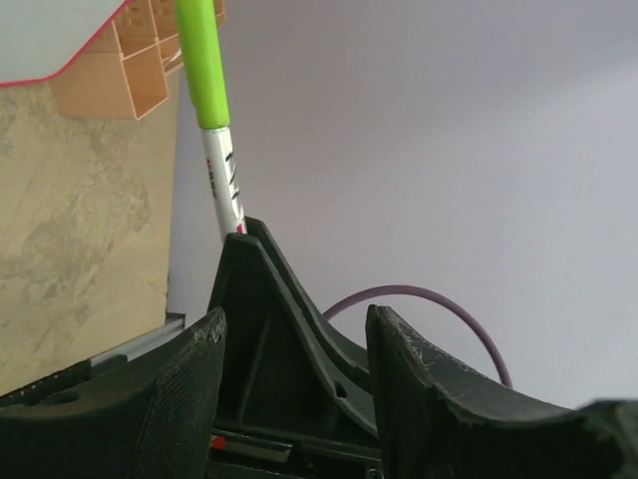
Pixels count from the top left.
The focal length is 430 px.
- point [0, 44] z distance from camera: 31.6 centimeters
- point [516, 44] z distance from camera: 72.2 centimeters
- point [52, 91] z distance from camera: 46.3 centimeters
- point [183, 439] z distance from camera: 10.0 centimeters
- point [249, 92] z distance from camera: 78.9 centimeters
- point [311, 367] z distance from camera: 18.2 centimeters
